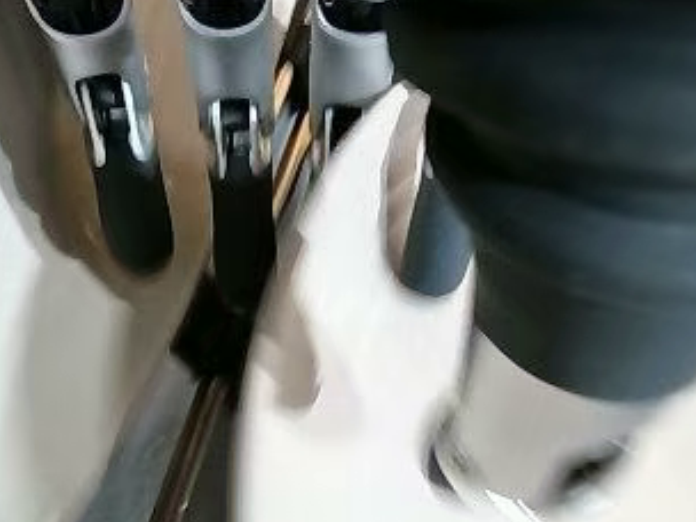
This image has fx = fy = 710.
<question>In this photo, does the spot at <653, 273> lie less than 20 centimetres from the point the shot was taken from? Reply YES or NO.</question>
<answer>YES</answer>
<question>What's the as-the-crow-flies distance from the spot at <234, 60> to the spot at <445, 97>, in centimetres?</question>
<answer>Approx. 7.3 centimetres</answer>
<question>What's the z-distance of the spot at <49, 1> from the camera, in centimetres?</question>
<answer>Approx. 10.5 centimetres</answer>
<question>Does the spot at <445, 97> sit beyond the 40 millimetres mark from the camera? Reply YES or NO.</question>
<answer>YES</answer>
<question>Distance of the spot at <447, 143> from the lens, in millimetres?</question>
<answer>Approx. 75 millimetres</answer>
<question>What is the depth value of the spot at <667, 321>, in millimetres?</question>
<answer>Approx. 79 millimetres</answer>
